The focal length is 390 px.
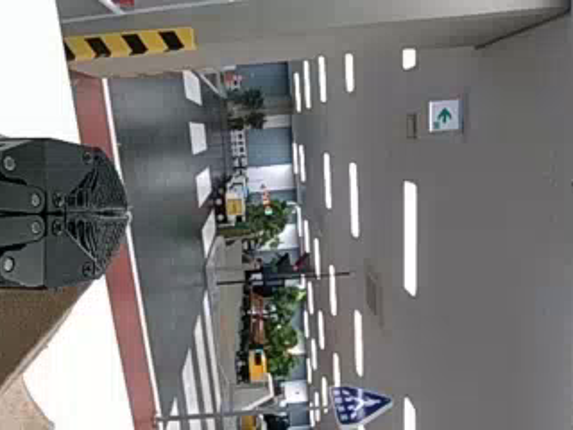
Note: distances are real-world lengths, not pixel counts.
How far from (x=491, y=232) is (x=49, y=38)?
3015mm

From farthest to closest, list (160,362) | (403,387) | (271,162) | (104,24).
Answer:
(271,162)
(403,387)
(160,362)
(104,24)

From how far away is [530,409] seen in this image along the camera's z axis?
2.639m

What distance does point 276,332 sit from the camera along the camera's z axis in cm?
1078.6

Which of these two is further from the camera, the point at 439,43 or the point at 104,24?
the point at 439,43

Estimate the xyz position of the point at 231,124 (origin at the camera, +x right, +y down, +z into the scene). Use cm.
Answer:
(-175.8, -288.0, 1225.0)

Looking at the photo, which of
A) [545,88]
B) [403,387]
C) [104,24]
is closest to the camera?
[104,24]

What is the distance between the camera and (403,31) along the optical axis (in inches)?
86.29

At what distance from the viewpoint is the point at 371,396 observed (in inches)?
132.06

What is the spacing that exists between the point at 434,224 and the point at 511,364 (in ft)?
4.593

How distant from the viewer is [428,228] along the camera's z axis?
3.957 m

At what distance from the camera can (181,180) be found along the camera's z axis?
542.6 centimetres

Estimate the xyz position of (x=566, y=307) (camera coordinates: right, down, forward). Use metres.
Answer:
(1.544, 0.511, 2.256)

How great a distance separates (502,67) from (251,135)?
983.5 centimetres

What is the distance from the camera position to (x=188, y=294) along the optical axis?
5.186 m

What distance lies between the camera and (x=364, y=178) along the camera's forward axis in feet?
19.972

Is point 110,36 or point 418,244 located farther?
point 418,244

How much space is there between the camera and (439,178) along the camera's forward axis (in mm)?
3631

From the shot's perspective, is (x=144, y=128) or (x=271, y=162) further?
(x=271, y=162)

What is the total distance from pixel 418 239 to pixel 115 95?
3272mm

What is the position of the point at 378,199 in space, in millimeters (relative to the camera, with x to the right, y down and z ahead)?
(1263, -211, 5493)

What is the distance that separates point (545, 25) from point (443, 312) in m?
2.526

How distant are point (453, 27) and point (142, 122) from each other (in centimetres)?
282.1
